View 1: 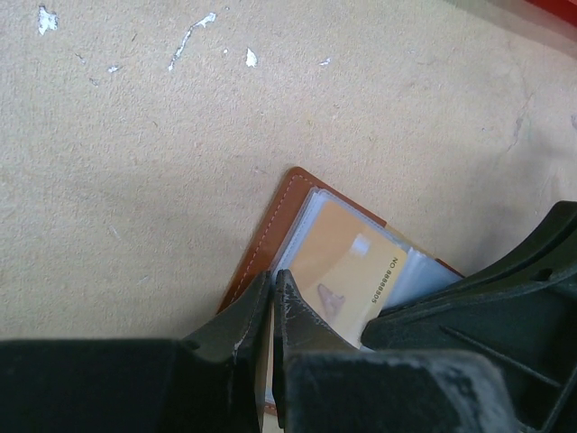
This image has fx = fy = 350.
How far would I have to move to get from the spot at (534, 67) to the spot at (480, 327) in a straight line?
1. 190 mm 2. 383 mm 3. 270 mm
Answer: 1
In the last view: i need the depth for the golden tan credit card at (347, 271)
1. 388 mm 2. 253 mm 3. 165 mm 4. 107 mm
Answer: 3
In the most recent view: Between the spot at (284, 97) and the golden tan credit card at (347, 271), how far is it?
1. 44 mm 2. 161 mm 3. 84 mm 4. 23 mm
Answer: 3
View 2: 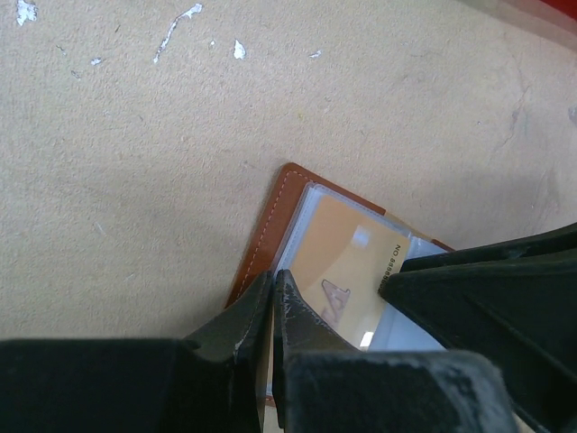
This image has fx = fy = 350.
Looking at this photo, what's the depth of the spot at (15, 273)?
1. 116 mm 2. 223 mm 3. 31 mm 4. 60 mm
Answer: 1
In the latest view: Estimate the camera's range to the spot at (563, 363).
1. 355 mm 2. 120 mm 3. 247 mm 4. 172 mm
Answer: 2
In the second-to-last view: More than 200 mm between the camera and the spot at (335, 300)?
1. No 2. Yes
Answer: 1
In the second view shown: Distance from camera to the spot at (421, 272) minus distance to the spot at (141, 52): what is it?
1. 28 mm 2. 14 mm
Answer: 1
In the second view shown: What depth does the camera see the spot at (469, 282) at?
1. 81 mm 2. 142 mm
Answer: 2
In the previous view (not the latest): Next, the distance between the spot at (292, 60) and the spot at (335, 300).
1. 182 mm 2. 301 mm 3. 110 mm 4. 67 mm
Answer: 3
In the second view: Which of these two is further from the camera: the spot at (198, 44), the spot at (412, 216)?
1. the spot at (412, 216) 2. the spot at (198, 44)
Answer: 1
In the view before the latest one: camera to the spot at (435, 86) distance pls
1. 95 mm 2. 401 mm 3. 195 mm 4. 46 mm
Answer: 3
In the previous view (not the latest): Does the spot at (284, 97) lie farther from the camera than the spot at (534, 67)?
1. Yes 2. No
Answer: 2
